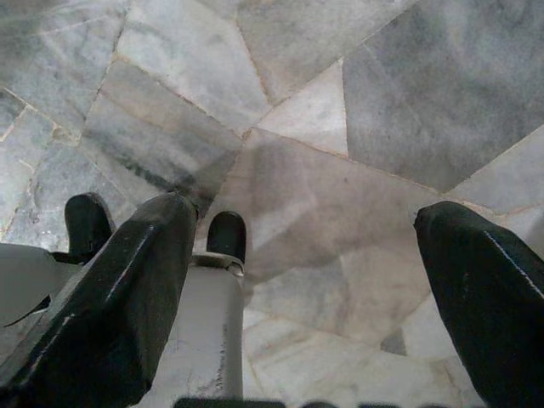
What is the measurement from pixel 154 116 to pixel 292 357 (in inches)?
20.46

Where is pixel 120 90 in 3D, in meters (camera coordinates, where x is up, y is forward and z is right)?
(0.199, 0.614, -0.269)

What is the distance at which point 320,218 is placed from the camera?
646mm

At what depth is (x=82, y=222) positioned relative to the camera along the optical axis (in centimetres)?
59.9

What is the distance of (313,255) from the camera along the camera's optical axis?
0.652 metres

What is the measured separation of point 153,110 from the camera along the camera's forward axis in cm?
61.9

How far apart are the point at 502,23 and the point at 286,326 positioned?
682mm

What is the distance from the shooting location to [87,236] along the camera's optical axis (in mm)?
589

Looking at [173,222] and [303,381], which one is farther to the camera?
[303,381]

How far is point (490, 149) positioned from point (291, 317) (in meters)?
0.491

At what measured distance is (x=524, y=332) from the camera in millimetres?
62

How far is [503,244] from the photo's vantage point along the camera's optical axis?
0.227ft

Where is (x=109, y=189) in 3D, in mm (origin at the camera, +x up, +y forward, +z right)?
(22, 628, -295)

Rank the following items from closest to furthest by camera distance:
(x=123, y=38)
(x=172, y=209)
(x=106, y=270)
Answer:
(x=106, y=270)
(x=172, y=209)
(x=123, y=38)

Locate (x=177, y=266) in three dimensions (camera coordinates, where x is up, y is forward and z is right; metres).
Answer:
(-0.015, 0.083, -0.023)

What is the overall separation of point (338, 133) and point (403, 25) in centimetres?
22.2

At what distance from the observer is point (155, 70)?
2.012 feet

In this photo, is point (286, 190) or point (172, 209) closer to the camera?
point (172, 209)

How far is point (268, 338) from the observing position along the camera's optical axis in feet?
2.182

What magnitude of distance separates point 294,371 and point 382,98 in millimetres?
540

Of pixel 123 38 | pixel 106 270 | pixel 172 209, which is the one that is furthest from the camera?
pixel 123 38

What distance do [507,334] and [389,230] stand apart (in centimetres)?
61.1

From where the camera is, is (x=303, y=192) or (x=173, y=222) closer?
(x=173, y=222)
